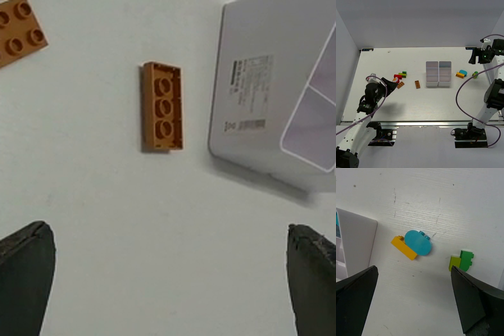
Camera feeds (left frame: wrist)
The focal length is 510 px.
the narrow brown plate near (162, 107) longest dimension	6.6cm
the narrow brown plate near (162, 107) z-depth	37.4cm
